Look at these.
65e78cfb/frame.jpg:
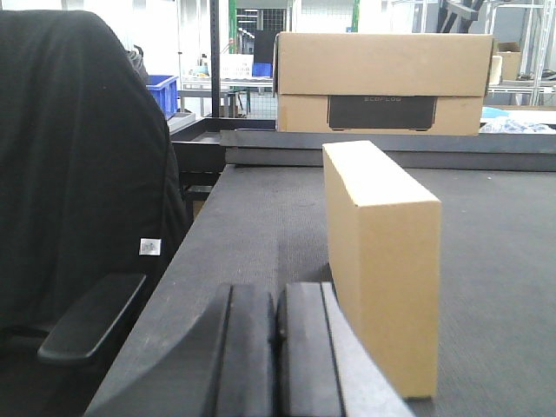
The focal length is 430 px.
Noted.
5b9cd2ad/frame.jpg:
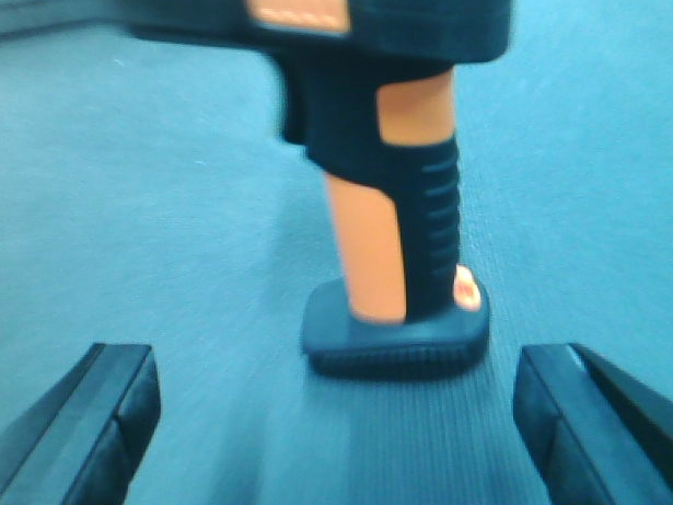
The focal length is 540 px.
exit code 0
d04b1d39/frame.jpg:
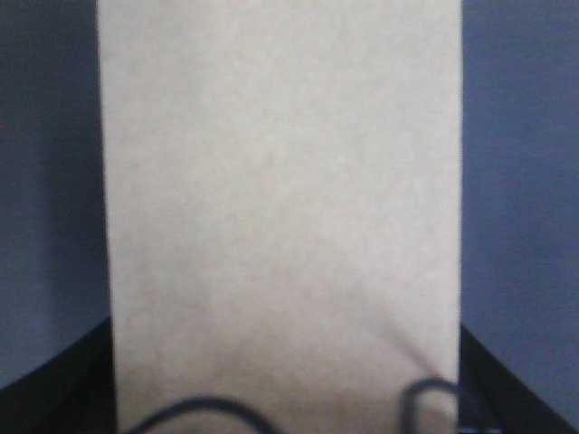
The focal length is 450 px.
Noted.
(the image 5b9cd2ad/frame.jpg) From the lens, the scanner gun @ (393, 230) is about 185 millimetres away.
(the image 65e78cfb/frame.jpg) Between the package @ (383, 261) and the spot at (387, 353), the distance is 70 millimetres.
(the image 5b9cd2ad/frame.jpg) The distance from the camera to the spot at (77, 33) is 708 millimetres.
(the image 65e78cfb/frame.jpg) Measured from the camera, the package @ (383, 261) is 284 millimetres away.
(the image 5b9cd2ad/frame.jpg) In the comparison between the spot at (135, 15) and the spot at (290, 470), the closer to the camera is the spot at (135, 15).
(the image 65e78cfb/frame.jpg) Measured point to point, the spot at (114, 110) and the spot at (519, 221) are 720 millimetres apart.
